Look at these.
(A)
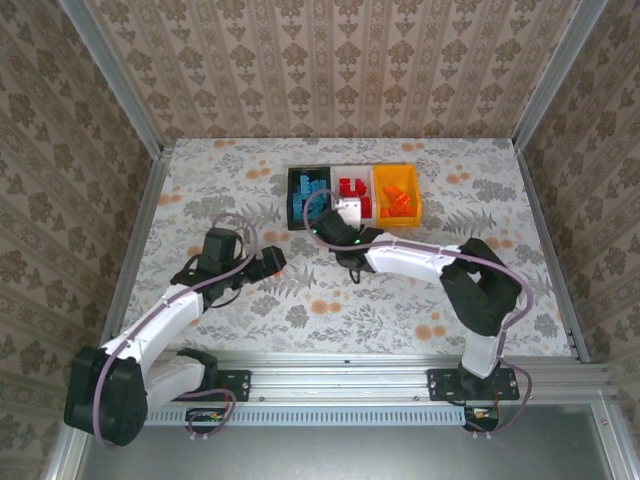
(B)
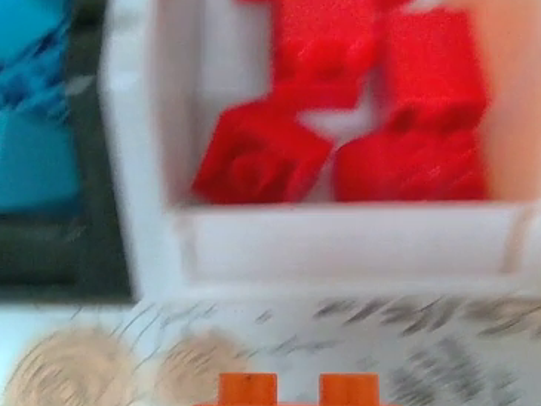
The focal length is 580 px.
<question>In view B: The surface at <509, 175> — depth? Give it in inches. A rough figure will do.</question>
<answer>7 inches.</answer>
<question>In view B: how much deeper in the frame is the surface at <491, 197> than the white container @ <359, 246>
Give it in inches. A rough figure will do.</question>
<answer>1 inch.</answer>
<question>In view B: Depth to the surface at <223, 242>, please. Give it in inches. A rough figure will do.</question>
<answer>6 inches.</answer>
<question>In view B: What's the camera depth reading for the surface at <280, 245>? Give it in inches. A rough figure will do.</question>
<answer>6 inches.</answer>
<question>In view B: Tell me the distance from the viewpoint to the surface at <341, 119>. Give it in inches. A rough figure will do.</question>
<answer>9 inches.</answer>
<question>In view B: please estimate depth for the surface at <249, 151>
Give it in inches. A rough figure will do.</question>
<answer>7 inches.</answer>
